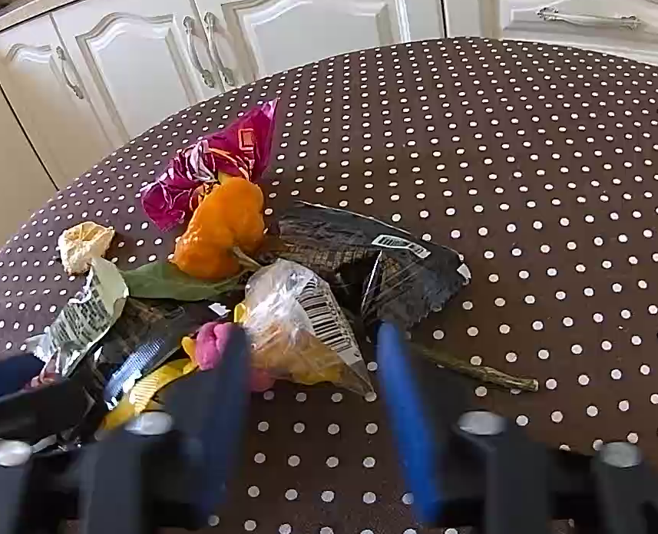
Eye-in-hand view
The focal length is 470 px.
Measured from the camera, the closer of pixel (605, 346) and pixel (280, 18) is pixel (605, 346).
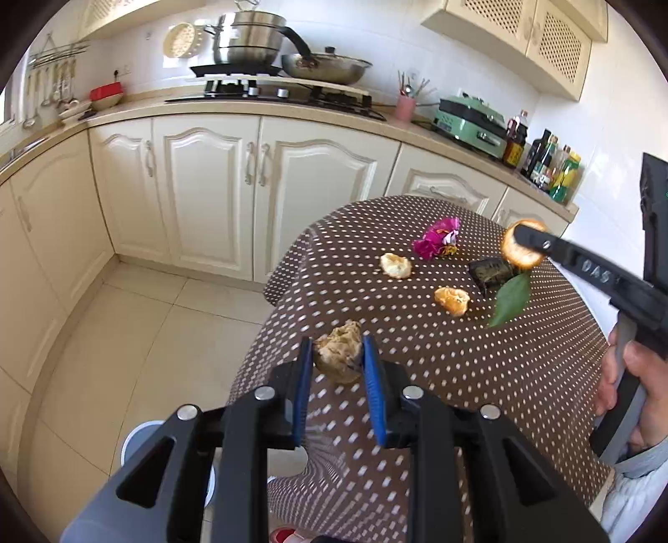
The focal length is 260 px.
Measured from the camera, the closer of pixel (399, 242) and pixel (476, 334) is pixel (476, 334).
